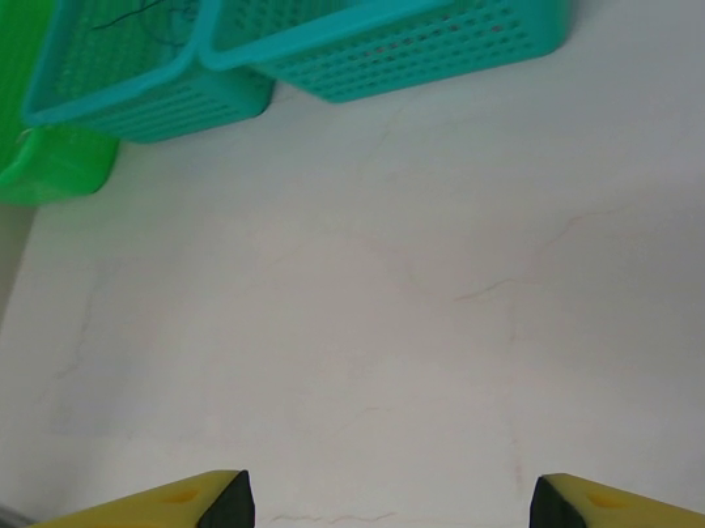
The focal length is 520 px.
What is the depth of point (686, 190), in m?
0.27
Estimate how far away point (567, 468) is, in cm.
26.0
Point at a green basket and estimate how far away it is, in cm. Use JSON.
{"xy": [22, 164], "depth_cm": 50.1}
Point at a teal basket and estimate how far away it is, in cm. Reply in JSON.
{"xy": [344, 51], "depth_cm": 32.7}
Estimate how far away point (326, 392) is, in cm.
35.1
